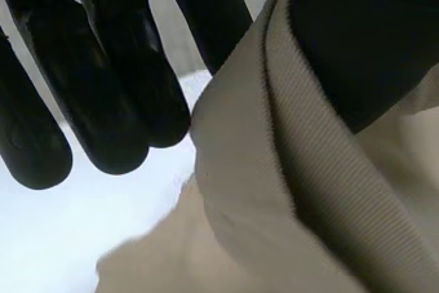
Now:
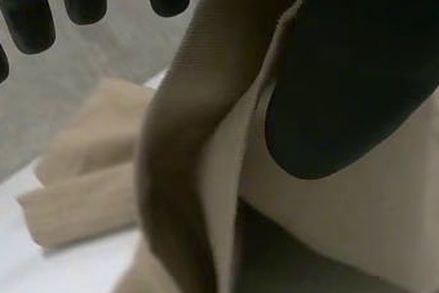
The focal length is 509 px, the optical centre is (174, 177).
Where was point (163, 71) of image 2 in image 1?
hidden
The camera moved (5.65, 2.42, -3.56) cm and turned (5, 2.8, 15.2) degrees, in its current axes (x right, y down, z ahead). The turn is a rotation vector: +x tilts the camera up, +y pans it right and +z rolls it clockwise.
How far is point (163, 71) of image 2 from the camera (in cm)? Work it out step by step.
Same point in image 1: hidden, so can't triangulate
Depth by eye ~ 81.5 cm
